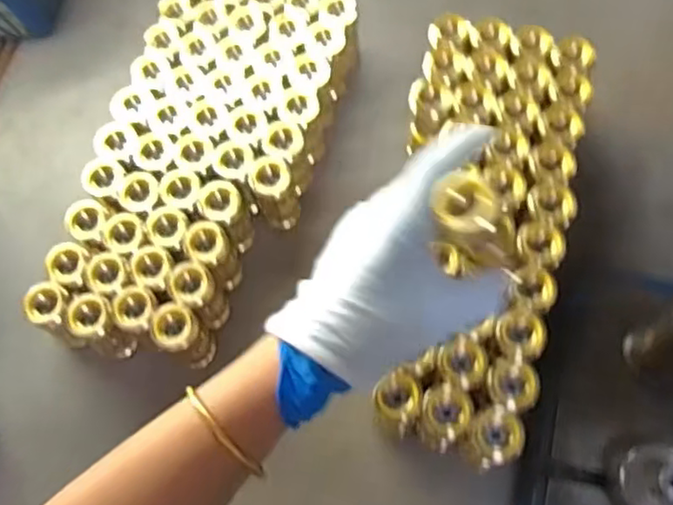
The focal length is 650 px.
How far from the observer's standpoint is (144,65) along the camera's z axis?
53.6 cm

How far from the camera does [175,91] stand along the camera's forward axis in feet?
1.731

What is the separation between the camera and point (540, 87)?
19.11 inches

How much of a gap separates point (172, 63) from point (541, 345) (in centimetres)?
36.2

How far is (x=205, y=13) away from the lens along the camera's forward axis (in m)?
0.554

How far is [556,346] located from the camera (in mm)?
438

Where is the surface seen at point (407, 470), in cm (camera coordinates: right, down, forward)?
(4.9, 15.2, 45.6)

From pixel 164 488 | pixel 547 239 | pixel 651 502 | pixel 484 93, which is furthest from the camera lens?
pixel 484 93

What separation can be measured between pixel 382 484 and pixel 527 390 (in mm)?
126

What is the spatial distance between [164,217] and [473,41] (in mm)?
272

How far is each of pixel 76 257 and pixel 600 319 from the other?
37.3 centimetres

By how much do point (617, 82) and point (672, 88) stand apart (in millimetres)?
47

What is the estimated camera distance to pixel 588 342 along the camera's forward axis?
435 mm

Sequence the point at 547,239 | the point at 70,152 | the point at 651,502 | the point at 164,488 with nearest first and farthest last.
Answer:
the point at 164,488 → the point at 651,502 → the point at 547,239 → the point at 70,152

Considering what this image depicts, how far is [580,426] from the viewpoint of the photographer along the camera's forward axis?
0.419 meters

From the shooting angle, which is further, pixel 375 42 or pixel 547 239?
pixel 375 42

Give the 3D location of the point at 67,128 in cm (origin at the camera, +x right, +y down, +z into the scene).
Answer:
(-23.7, -10.9, 57.7)

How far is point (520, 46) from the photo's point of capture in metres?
0.499

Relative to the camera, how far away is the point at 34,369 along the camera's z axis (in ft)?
1.633

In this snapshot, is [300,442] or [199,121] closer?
[300,442]

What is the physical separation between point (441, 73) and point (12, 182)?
0.376 meters

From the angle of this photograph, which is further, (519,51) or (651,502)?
(519,51)

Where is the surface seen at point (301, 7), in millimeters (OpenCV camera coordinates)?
(-29, -207, 550)
